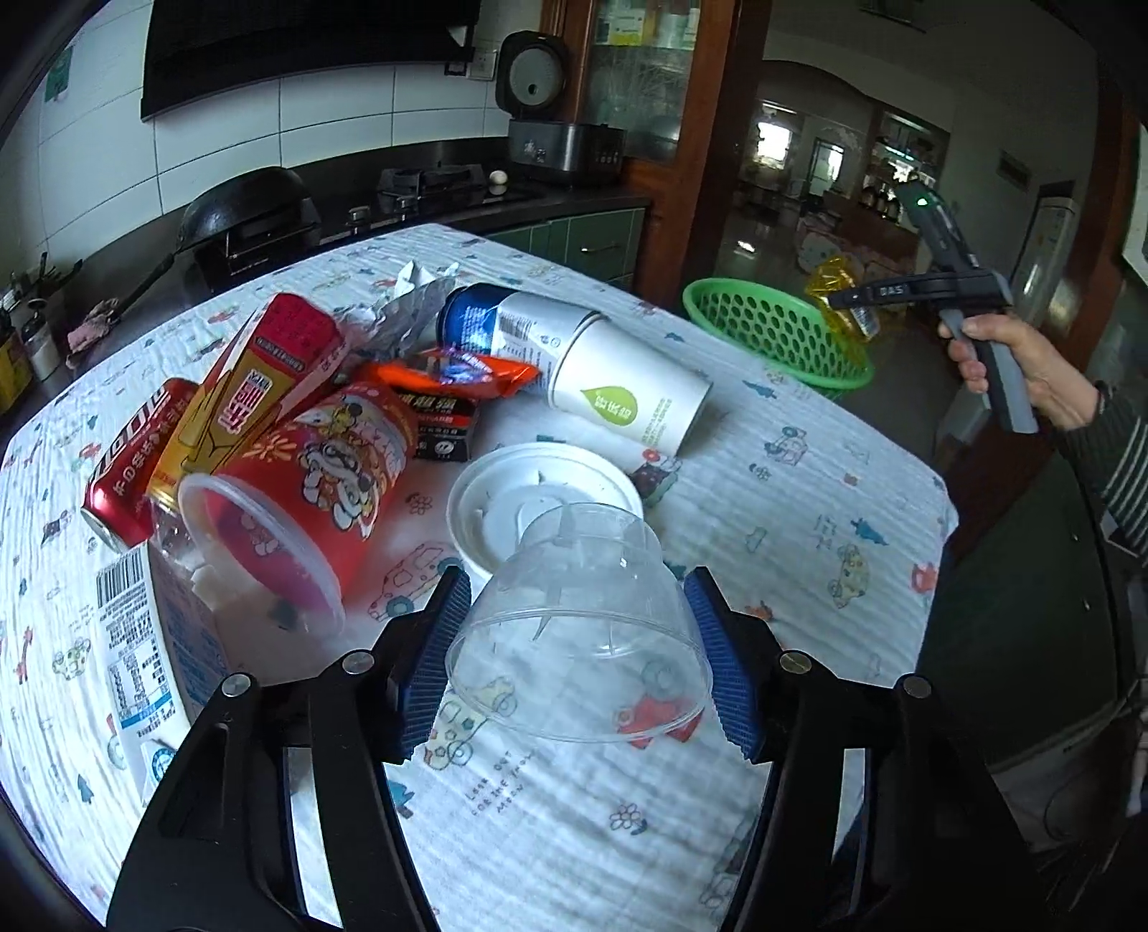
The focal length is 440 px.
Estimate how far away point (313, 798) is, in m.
0.115
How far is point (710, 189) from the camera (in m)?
1.065
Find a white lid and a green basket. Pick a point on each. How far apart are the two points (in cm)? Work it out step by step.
White lid: at (508, 487), depth ~ 24.5 cm
Green basket: at (775, 325), depth ~ 62.4 cm
Offset in the image plane ~ 41.8 cm
Depth offset = 62.4 - 24.5 = 37.9 cm
Total distance = sqrt(offset in the image plane**2 + depth offset**2) = sqrt(41.8**2 + 37.9**2) = 56.4 cm
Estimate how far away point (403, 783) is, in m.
0.130
